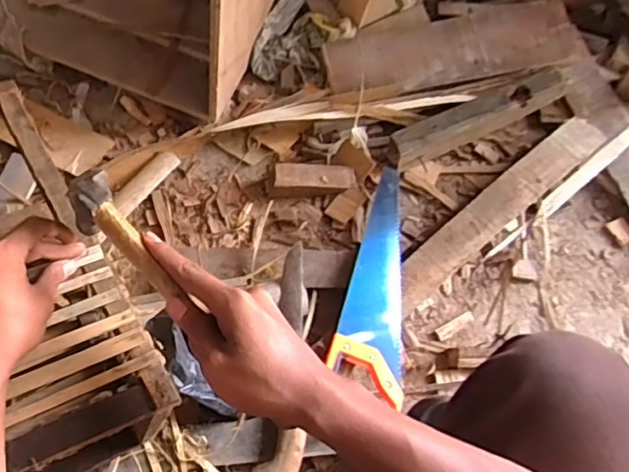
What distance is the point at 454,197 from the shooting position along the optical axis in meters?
1.01

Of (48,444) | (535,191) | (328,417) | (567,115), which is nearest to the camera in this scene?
(328,417)

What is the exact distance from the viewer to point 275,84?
1034mm

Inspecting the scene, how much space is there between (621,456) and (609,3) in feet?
3.23

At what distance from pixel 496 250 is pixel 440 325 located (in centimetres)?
16.2

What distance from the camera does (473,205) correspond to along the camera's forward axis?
37.19 inches

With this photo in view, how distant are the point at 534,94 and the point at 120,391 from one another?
83.1 centimetres

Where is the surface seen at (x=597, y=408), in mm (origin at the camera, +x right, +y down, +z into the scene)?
(179, 116, 401)

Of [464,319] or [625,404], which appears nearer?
[625,404]

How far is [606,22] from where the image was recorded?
1.17 metres

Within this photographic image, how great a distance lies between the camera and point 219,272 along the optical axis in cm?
85.6

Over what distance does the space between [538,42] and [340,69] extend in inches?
12.82

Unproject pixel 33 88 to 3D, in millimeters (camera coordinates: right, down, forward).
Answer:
(-509, -267, 952)

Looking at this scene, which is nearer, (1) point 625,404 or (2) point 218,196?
(1) point 625,404

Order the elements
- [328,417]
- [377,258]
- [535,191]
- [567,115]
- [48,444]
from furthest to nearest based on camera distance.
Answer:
[567,115], [535,191], [377,258], [48,444], [328,417]

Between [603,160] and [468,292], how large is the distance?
31.3cm

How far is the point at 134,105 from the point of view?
0.96 meters

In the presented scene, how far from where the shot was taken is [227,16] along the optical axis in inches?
31.24

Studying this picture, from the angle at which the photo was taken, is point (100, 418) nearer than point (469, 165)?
Yes

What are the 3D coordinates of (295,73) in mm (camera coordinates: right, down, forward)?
(-45, -288, 1045)

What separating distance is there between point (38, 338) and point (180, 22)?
0.75 meters

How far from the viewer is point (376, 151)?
101.9 centimetres

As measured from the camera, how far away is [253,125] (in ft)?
3.22
